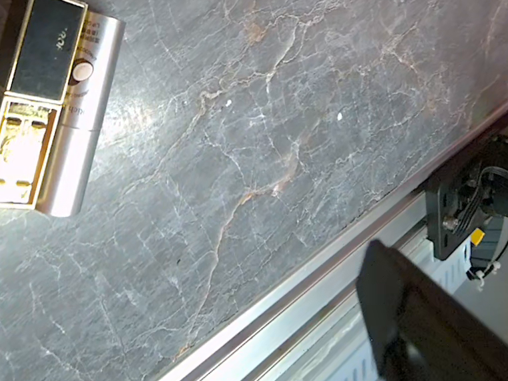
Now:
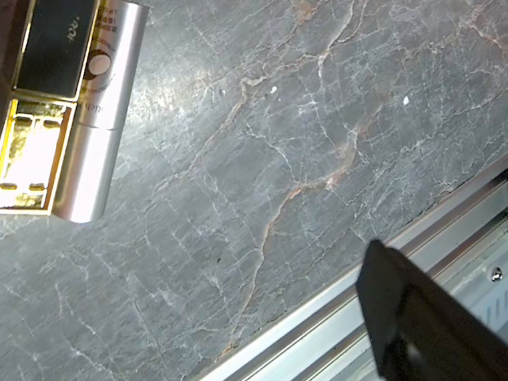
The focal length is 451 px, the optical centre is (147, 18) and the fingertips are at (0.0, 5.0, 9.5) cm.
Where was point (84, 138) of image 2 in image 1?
[66, 138]
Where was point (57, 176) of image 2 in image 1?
[42, 173]
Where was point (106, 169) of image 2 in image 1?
[84, 169]
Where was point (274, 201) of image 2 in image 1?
[228, 206]
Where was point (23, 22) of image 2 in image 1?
[18, 31]
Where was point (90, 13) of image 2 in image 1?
[76, 24]
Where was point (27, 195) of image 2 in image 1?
[14, 190]
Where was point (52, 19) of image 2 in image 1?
[43, 29]
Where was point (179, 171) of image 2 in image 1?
[145, 176]
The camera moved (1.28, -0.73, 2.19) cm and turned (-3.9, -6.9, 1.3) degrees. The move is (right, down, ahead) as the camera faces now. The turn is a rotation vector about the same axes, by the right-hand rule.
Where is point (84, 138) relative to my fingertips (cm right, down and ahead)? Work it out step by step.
In image 1: (66, 138)
Lens distortion: small
With the camera's turn undone = (66, 138) rotated by (3.9, 6.9, -1.3) degrees = (124, 105)
Shift in x = 124 - 84 = 40 px
Pixels from centre = 124 - 147 = -23 px
Depth = (focal length * move right - pixels from centre * move ahead) / shift = (451 * 1.28 - (-23) * 2.19) / 40 = (577.28 - (-50.37)) / 40 = 627.65 / 40 = 15.7 cm
Right of the camera: about -2.2 cm
Down from the camera: about 3.9 cm
From the fingertips = (right, down, depth) - fingertips = (-2.2, 3.9, 15.7) - (0.0, 5.0, 9.5) = (-2.2, -1.1, 6.2) cm
Between the fingers? no
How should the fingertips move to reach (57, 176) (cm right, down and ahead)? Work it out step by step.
In image 1: (42, 173)
Lens distortion: small
With the camera's turn undone = (42, 173) rotated by (3.9, 6.9, -1.3) degrees = (103, 138)
Shift in x = 103 - 57 = 46 px
Pixels from centre = 103 - 147 = -44 px
Depth = (focal length * move right - pixels from centre * move ahead) / shift = (451 * 1.28 - (-44) * 2.19) / 46 = (577.28 - (-96.36)) / 46 = 673.64 / 46 = 14.6 cm
Right of the camera: about -2.9 cm
Down from the camera: about 4.8 cm
From the fingertips = (right, down, depth) - fingertips = (-2.9, 4.8, 14.6) - (0.0, 5.0, 9.5) = (-2.9, -0.2, 5.1) cm
Between the fingers? no
